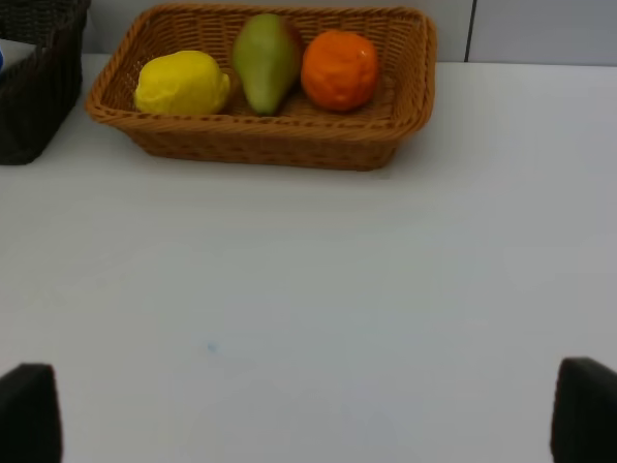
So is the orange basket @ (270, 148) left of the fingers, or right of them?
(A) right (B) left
B
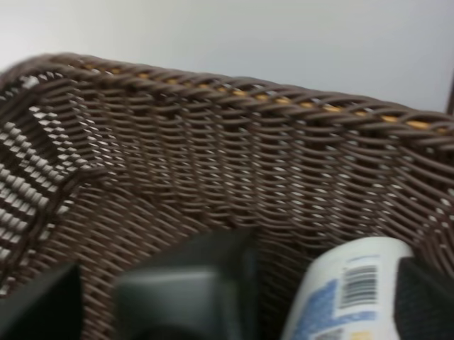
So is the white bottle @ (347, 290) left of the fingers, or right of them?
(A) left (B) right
B
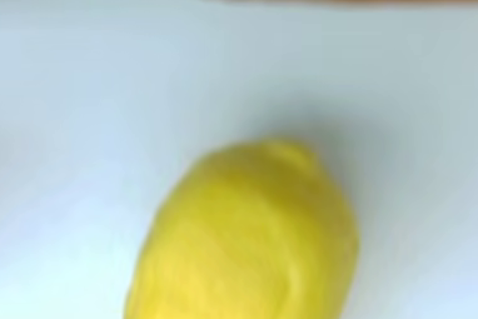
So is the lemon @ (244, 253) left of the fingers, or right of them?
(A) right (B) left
A
